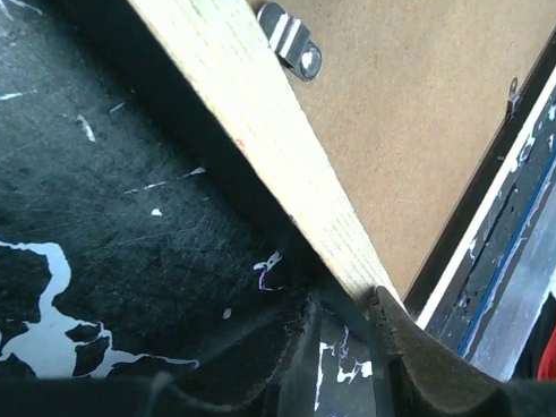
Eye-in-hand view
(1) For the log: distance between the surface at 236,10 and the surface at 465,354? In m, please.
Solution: 0.382 meters
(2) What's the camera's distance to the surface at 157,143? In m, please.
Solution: 0.095 meters
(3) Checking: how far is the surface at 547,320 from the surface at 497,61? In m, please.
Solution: 1.028 meters
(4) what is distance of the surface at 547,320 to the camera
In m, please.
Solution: 1.018 meters
